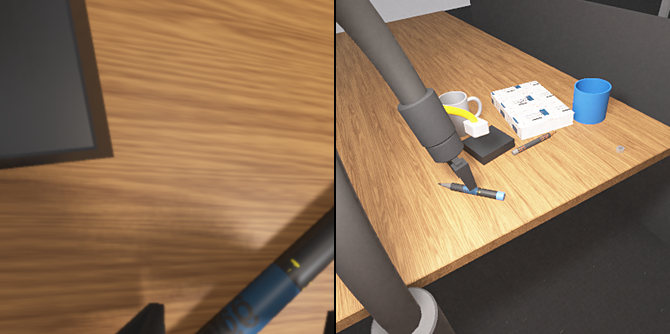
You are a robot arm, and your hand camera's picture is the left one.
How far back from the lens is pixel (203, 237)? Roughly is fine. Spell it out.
ten centimetres
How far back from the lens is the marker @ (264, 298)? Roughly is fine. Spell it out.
eight centimetres
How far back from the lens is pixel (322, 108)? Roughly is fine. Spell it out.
ten centimetres
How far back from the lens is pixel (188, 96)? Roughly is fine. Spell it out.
ten centimetres
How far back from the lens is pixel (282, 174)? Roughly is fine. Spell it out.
ten centimetres
